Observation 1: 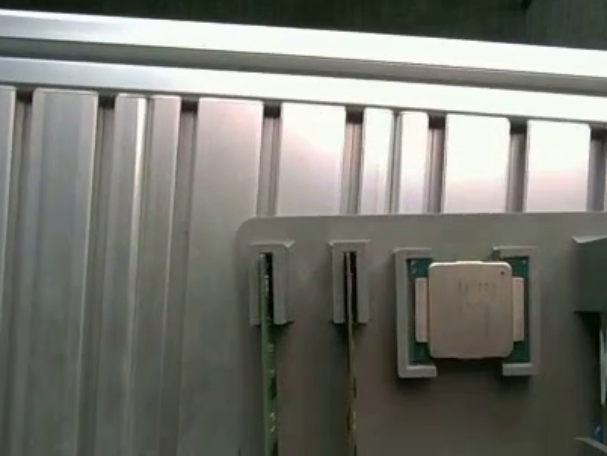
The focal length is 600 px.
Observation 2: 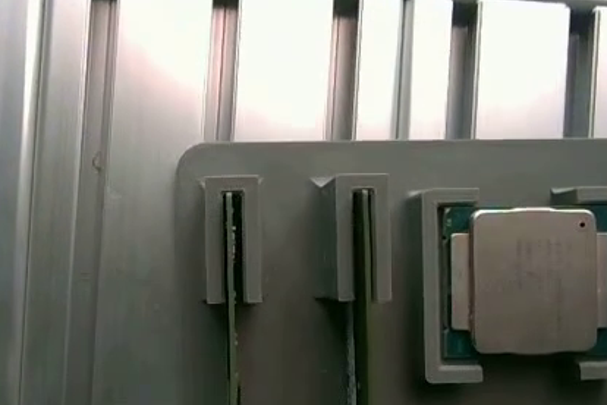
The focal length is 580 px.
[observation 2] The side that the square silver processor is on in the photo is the right.
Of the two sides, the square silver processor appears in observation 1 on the right.
